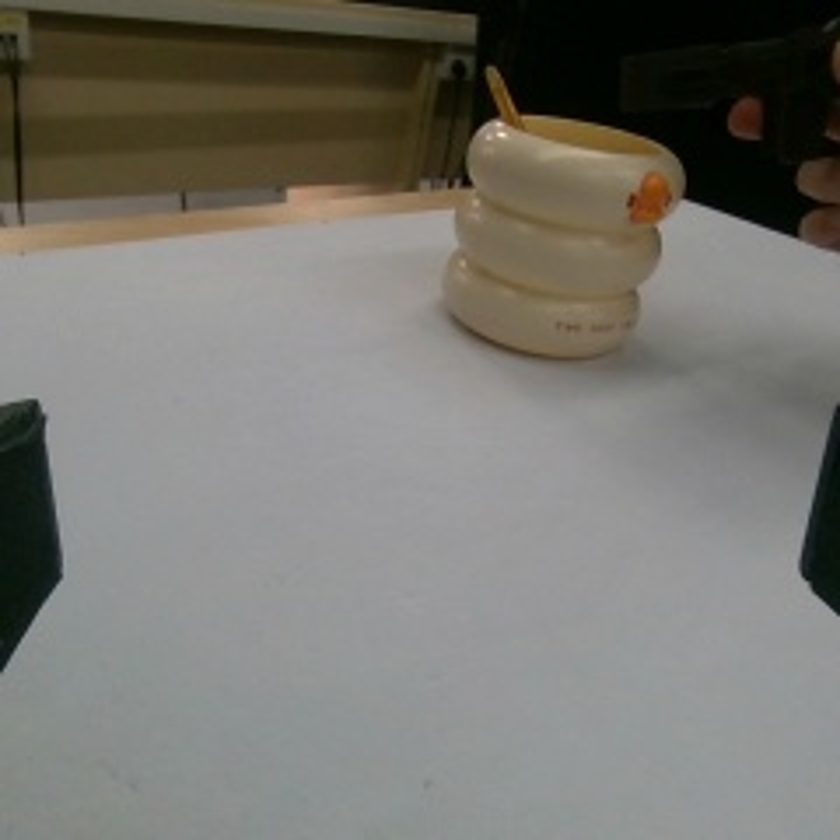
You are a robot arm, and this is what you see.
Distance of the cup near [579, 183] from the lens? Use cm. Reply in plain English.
In camera coordinates, the cup near [579, 183] has a depth of 32.8 centimeters.
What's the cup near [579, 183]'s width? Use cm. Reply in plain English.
The cup near [579, 183] is roughly 9.6 centimeters across.
